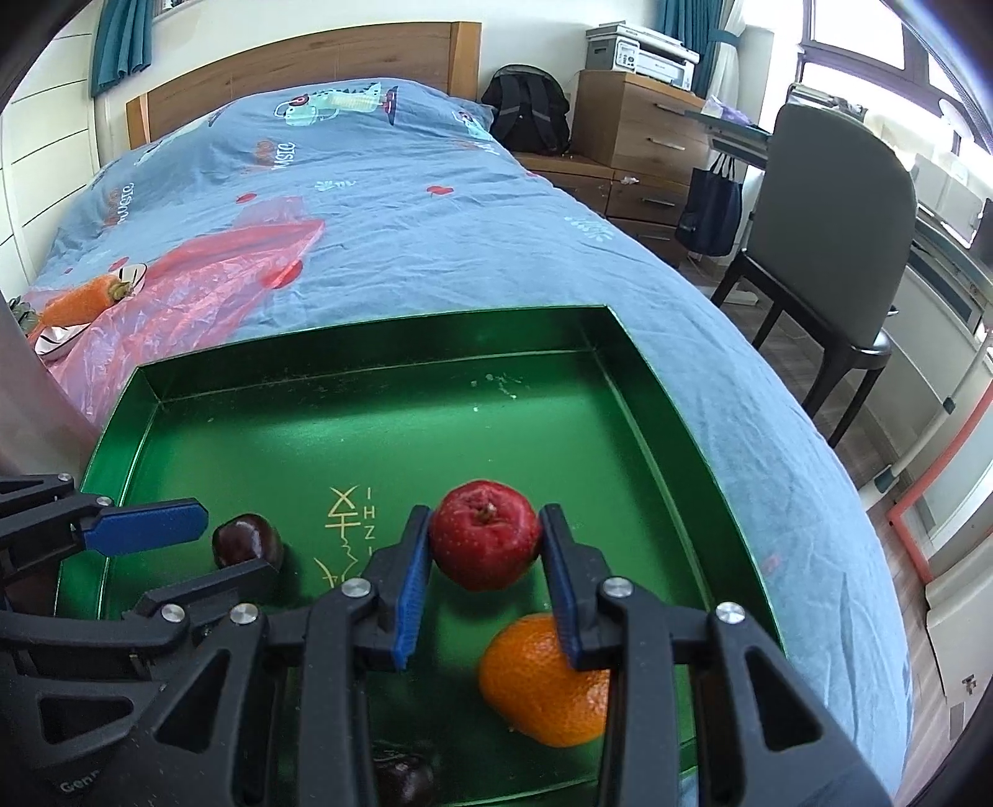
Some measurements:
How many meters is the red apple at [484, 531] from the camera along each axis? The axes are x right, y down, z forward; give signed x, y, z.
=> (0.000, 0.030, 0.098)
